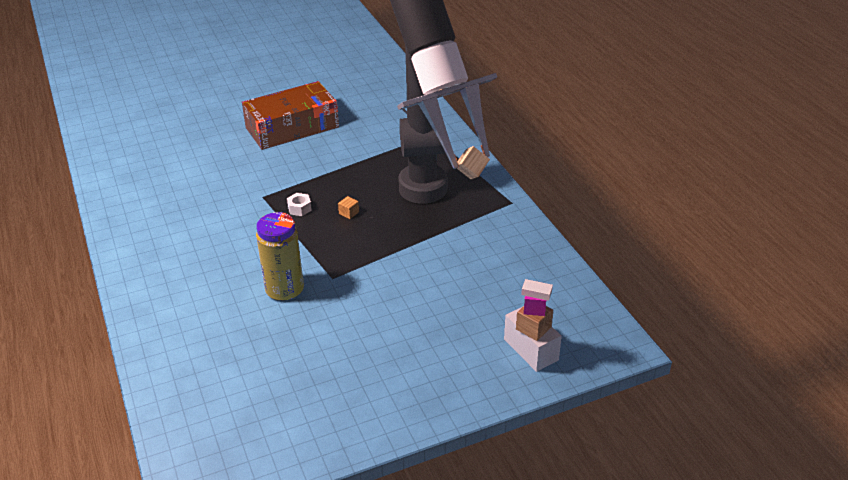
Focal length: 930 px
Now find how far the box at (x=290, y=115) is from the block at (x=537, y=289).
Approximately 0.73 meters

From the camera, how far is the block at (x=537, y=289)?
Approximately 1.32 meters

What's the camera's distance to the spot at pixel (x=417, y=330)?
Approximately 1.44 meters

What's the depth of the jar at (x=279, y=256) in this frame?
Approximately 1.43 meters

distance from camera to the box at (x=290, y=115)?
Approximately 1.82 meters

Looking at this photo, is the spot at pixel (x=355, y=36) farther from the camera than the spot at pixel (x=279, y=218)? Yes or no?
Yes

depth from camera for the spot at pixel (x=303, y=208)
Approximately 1.66 meters

